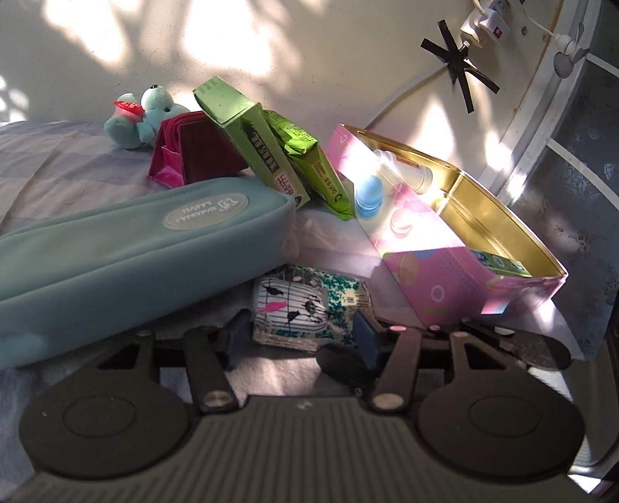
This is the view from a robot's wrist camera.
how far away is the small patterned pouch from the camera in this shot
157 millimetres
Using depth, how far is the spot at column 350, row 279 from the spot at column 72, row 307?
153 millimetres
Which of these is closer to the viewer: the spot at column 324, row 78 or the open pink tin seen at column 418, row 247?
the open pink tin seen at column 418, row 247
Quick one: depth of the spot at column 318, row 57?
349 millimetres
